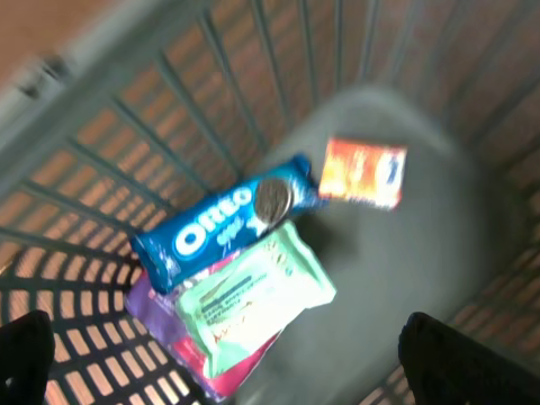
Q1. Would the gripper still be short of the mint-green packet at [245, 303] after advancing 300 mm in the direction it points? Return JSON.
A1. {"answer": false}

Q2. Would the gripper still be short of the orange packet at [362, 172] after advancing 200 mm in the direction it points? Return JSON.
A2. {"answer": true}

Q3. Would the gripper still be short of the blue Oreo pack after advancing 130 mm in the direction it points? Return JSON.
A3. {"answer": true}

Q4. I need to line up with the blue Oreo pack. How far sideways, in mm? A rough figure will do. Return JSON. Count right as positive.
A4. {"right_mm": 8}

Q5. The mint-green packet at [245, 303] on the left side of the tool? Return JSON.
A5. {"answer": false}

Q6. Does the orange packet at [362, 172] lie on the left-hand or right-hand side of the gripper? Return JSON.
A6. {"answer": "right"}

